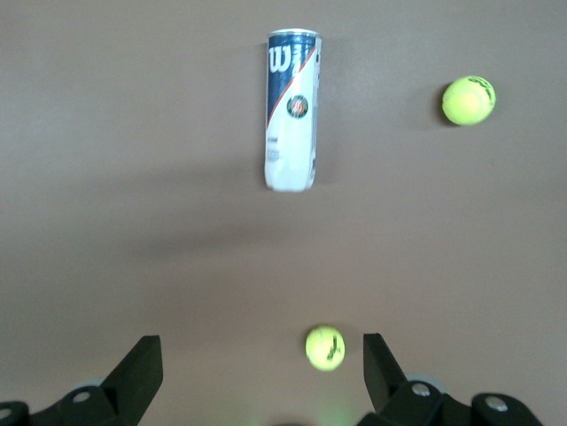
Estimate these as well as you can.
Q: Do you know how far the fingertips are from the can at (291, 108)? Tell me briefly.
A: Distance from the fingertips to the can at (291, 108): 354 mm.
